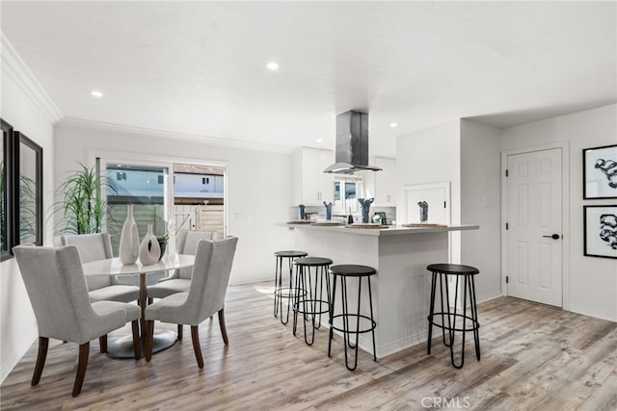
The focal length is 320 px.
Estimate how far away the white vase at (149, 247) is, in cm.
280.6
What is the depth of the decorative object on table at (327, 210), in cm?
376.6
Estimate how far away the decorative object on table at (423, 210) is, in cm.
305.3
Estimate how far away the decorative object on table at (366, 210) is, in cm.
315.4
